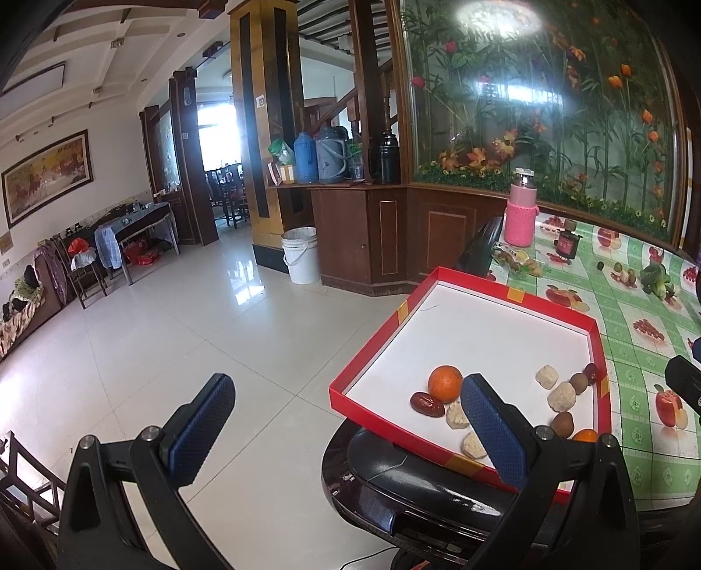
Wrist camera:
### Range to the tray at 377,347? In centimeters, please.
around 26.7 centimeters

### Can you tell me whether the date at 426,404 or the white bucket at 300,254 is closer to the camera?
the date

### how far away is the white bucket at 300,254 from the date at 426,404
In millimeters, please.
around 1812 millimeters

